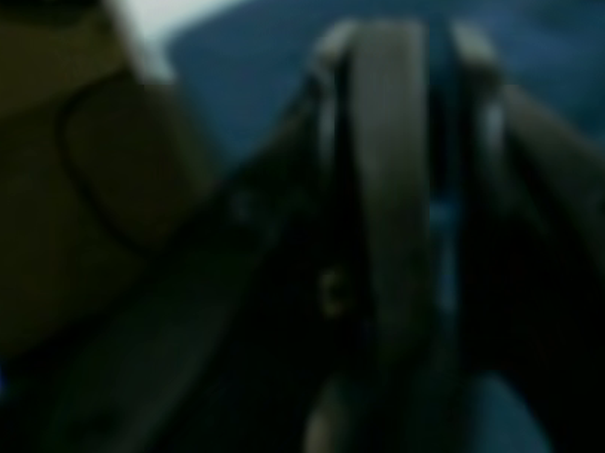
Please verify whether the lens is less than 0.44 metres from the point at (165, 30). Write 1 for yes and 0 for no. 1
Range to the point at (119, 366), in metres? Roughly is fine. 0.07
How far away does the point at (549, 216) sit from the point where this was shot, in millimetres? 79
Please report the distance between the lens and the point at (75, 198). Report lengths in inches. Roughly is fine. 39
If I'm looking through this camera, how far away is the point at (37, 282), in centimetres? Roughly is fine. 101
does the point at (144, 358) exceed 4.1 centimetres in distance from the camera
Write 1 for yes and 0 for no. 1
